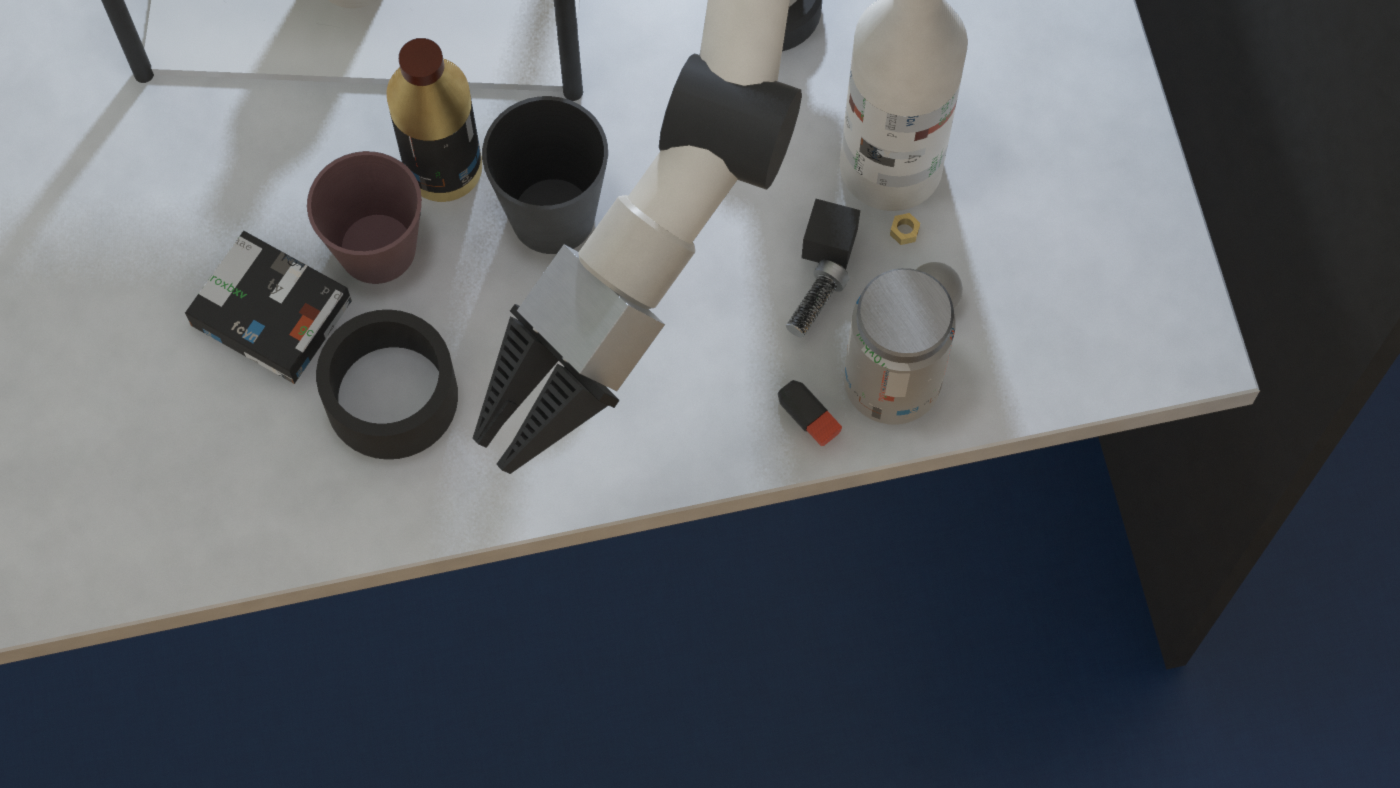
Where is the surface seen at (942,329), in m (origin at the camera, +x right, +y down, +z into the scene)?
(0.161, -0.043, 1.692)

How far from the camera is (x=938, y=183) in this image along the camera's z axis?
6.133 ft

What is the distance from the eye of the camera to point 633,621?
8.422 feet

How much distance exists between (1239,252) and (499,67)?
605 mm

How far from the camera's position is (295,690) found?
2541mm

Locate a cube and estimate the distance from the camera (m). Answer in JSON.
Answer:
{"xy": [830, 233], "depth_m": 1.821}

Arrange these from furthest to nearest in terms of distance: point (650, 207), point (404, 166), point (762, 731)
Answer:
point (762, 731)
point (404, 166)
point (650, 207)

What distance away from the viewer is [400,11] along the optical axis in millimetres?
1914

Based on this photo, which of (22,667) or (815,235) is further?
(22,667)

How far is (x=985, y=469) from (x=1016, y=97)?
78.8 centimetres

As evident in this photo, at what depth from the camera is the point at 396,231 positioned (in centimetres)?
185.4

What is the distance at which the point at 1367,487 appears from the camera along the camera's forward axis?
8.592ft

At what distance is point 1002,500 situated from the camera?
2613 millimetres

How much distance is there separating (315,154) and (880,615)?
3.024 feet

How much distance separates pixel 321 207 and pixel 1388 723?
50.40 inches

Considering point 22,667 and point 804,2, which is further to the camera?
point 22,667

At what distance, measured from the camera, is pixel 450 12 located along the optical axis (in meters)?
1.91

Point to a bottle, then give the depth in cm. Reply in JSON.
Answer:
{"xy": [434, 122], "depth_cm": 175.5}

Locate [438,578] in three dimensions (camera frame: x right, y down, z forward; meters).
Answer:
(-0.264, 0.187, 2.583)
